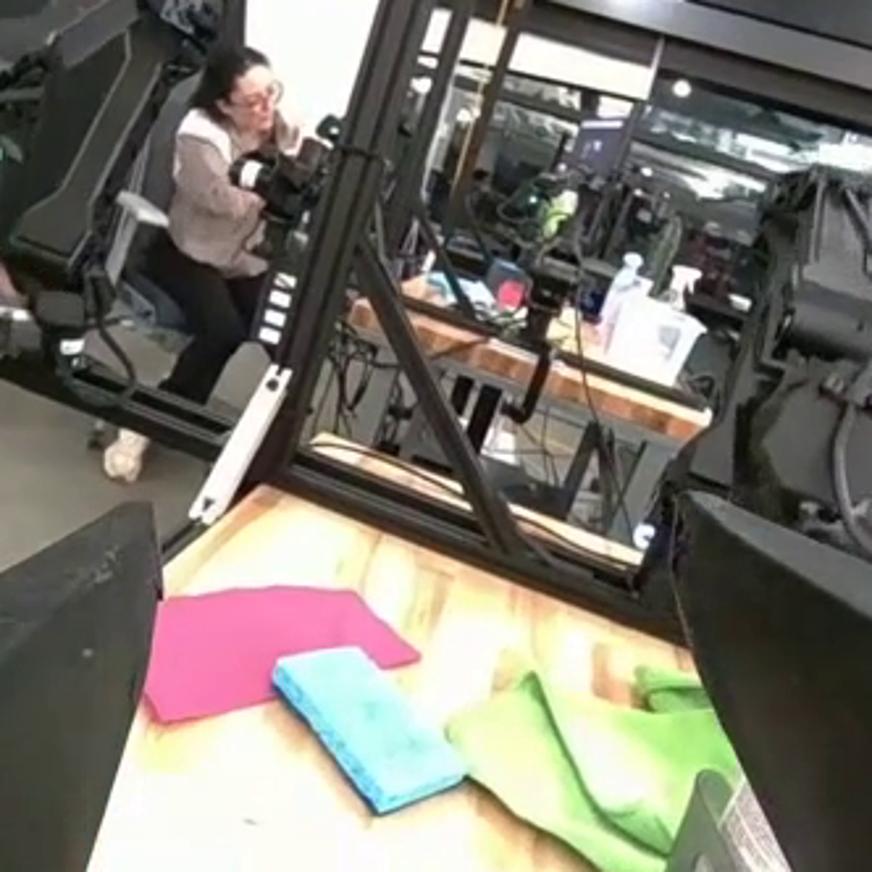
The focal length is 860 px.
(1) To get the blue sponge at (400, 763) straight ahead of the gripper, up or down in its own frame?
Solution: down
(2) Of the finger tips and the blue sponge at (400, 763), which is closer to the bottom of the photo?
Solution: the blue sponge at (400, 763)
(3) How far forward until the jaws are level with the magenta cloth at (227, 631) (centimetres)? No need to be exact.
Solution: 35 centimetres
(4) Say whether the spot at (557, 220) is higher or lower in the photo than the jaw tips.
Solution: higher
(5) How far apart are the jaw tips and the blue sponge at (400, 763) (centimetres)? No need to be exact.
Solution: 37 centimetres
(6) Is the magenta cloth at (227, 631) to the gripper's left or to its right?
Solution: left
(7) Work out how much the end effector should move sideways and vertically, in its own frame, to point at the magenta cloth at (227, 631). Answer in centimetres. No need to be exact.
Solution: 9 centimetres to the left; 26 centimetres down
